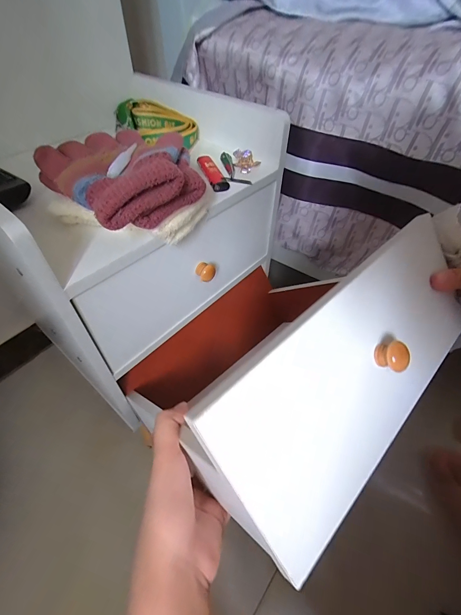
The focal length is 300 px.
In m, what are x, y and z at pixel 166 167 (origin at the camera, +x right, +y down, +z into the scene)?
(-0.047, -0.104, 0.221)

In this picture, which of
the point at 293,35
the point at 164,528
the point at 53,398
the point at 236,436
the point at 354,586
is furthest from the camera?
the point at 53,398

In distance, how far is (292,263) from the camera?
25.12 inches

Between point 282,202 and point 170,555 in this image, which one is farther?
point 282,202

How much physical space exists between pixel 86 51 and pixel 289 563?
604mm

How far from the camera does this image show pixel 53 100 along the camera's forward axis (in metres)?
0.430

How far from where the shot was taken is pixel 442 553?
49.7 centimetres

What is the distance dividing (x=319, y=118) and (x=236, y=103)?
0.380 ft

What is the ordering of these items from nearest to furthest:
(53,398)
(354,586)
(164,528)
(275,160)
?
(164,528), (275,160), (354,586), (53,398)

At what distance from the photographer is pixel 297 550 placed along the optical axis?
0.176 m

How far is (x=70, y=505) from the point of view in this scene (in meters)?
0.516

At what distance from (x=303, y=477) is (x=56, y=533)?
1.663ft

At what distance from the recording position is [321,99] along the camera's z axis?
15.38 inches

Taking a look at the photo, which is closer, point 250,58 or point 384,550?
point 250,58

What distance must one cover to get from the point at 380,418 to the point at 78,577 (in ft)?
1.718

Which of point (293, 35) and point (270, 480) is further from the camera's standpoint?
point (293, 35)

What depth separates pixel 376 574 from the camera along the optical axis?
501 mm

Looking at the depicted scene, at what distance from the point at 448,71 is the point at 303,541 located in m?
0.469

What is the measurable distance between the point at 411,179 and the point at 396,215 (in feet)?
0.187

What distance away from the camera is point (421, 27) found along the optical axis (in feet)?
1.578

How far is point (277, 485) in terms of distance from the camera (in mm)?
180

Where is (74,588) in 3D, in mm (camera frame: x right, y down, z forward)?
(-231, 417, 442)

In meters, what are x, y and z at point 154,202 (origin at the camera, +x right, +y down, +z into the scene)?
(-0.059, -0.081, 0.229)
